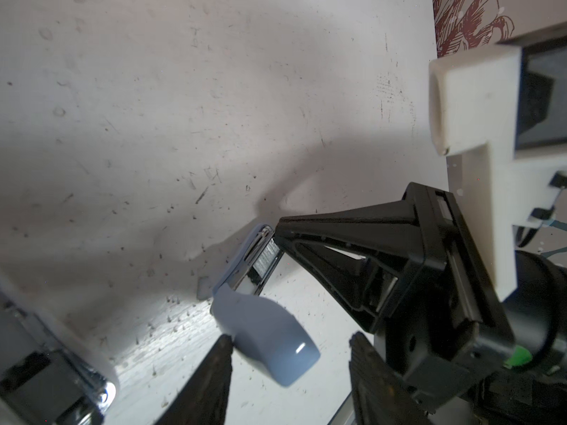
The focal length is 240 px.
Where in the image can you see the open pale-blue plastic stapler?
(268, 330)

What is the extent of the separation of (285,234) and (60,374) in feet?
0.356

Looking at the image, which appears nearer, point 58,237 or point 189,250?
point 58,237

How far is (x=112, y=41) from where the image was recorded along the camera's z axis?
0.112 m

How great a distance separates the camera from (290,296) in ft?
0.611

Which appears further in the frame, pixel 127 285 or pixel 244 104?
pixel 244 104

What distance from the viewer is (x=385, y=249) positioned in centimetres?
11.5

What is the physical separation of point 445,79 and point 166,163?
125mm

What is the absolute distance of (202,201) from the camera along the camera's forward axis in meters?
0.140

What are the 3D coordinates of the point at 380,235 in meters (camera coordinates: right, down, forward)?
(0.050, 0.011, 0.122)

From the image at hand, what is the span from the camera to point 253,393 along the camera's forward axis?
0.536ft

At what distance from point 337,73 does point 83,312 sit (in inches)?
9.79

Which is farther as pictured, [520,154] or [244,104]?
[244,104]

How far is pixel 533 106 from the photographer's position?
6.9 centimetres

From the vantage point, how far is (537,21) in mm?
369

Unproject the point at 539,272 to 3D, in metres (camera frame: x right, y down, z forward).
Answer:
(0.128, 0.028, 0.116)

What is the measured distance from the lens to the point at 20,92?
94 millimetres

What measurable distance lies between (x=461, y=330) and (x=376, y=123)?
23.8cm
